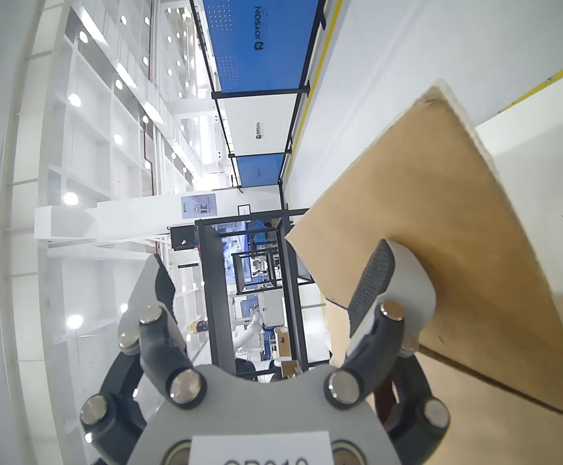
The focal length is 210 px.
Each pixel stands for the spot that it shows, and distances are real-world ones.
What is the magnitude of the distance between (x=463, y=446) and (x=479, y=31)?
1.185 m

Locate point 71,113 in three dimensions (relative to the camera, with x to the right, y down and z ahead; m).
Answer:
(-3.149, -1.827, 3.006)

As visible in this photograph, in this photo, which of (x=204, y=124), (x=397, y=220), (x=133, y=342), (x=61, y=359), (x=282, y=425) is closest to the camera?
(x=282, y=425)

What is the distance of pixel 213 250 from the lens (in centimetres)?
89.7

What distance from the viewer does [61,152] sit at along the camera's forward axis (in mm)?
2838

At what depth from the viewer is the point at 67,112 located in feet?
9.632

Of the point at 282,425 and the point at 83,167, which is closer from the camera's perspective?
the point at 282,425

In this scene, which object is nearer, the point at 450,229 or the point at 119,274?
the point at 450,229

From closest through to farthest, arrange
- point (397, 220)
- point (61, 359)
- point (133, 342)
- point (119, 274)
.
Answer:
point (133, 342), point (397, 220), point (61, 359), point (119, 274)

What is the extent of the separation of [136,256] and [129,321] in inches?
207.47

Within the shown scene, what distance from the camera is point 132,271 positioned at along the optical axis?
4353mm

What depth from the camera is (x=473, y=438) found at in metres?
0.091

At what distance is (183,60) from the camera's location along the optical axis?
4.916 metres

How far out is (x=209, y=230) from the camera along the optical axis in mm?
872

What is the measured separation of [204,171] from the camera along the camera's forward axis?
5.415 meters

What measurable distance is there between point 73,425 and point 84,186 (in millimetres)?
3369

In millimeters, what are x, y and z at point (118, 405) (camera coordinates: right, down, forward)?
(-49, 53, 62)

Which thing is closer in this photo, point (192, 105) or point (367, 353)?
point (367, 353)

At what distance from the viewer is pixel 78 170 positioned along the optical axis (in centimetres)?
314.8

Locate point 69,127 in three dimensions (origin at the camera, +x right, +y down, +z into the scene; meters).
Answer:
(-3.136, -1.597, 2.988)

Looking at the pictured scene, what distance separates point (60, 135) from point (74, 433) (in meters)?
4.080

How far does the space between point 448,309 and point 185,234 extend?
11.477 feet

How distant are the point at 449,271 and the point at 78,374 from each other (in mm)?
4438
